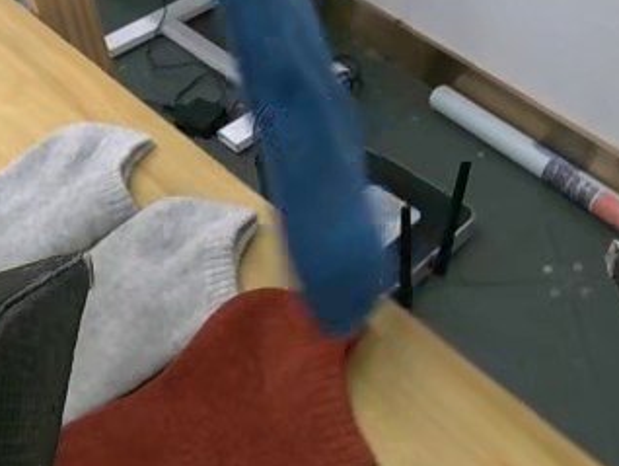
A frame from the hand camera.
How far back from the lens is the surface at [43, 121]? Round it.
42 centimeters.
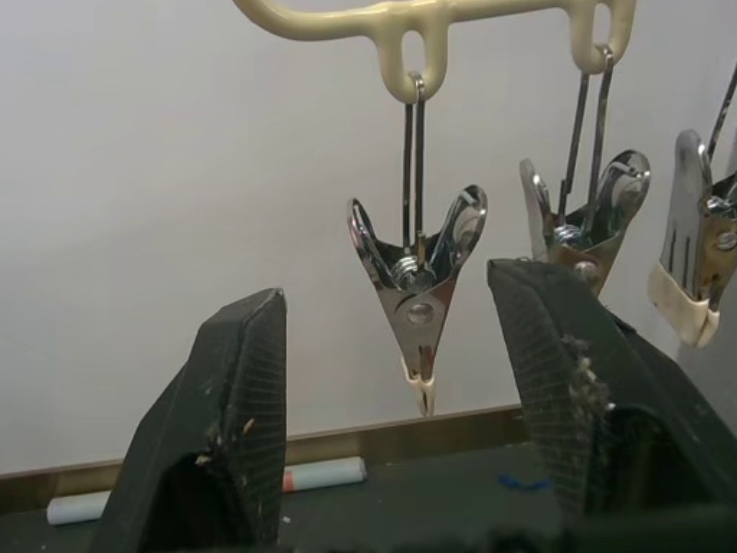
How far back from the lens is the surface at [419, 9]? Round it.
18 centimeters.
